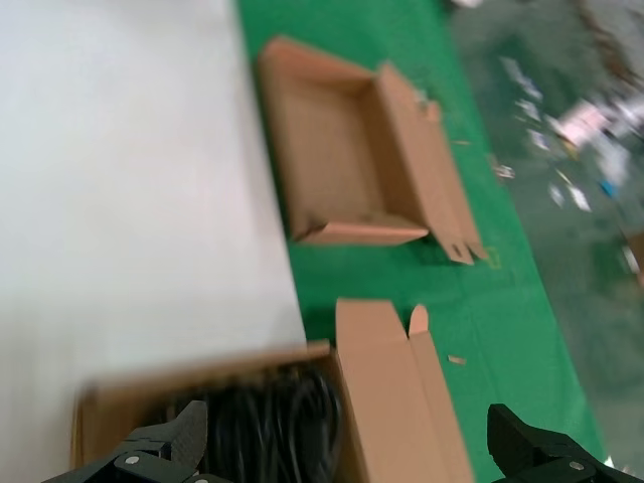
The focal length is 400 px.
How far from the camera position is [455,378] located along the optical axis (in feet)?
1.664

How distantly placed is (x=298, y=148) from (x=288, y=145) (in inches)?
2.43

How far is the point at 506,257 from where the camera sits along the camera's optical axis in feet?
2.303

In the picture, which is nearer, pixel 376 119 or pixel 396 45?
pixel 376 119

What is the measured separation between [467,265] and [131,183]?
1.614 feet

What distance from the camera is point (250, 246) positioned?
1.243 feet

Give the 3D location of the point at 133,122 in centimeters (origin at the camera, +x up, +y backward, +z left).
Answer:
(10.9, -34.8, 17.0)

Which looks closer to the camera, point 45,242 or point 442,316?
point 45,242

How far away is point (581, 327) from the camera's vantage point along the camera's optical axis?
2487 mm

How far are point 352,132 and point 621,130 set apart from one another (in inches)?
207.48

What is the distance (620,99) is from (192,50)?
578.3 cm

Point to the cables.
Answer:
(263,424)

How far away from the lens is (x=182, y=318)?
314 mm

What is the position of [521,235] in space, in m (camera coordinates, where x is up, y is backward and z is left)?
(0.016, -0.763, -0.384)

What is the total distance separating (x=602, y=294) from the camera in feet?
9.350

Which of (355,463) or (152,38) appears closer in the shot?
(355,463)

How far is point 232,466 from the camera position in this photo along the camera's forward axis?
265 millimetres

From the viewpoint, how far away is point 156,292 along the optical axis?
1.015 ft
